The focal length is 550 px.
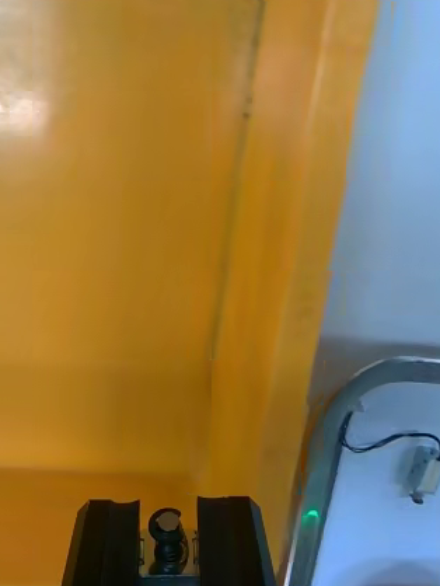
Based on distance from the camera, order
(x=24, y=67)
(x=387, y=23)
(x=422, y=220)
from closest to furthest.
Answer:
(x=24, y=67)
(x=387, y=23)
(x=422, y=220)

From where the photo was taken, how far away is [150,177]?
23.1 centimetres

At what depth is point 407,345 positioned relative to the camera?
0.278 m

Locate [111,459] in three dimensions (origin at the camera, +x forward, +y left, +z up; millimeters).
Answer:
(266, 52, -80)

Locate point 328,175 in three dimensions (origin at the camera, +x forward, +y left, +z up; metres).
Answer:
(0.176, -0.034, 0.037)

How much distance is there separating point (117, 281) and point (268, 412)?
0.089 m

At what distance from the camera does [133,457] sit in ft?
0.879

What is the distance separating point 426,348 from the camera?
0.919 ft

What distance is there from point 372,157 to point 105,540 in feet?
0.672

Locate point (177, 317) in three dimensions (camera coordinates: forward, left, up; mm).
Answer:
(252, 20, -11)

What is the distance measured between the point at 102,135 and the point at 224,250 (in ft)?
0.238

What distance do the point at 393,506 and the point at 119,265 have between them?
19.3 cm

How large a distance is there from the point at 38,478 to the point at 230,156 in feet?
0.568

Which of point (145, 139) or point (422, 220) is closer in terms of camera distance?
point (145, 139)

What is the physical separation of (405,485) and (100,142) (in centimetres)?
23.2

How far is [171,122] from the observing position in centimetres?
22.6

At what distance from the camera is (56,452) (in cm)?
26.0

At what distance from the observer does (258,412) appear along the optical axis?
0.202 metres

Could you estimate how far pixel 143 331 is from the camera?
0.251 m

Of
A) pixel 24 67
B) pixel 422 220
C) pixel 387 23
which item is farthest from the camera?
pixel 422 220

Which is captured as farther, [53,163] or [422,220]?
[422,220]

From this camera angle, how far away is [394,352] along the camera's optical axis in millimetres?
278

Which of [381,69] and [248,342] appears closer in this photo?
[248,342]
